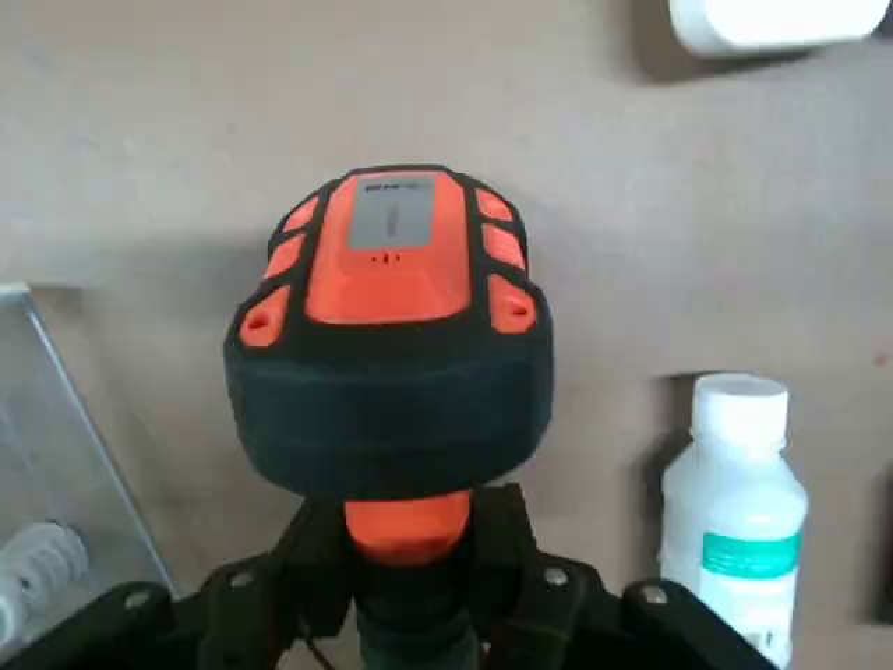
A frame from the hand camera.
For a two-finger grasp, how wide is the orange-and-black barcode scanner seen at (388, 348)? Report lengths in inches. Digits only. 2.0
